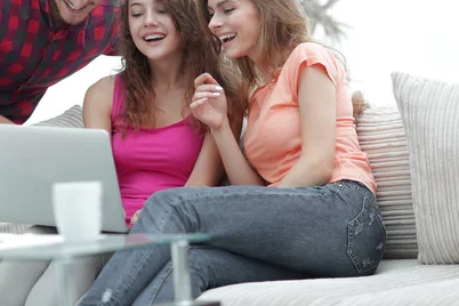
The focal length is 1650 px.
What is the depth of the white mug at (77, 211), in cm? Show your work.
Opposite edges: (76, 181), (76, 241)
Actual size ≈ 12.3 cm
Size in pixels = 241 - 181 = 60 px
Distance = focal length · actual size / size in pixels = 1650 · 12.3 / 60 = 338.2 cm
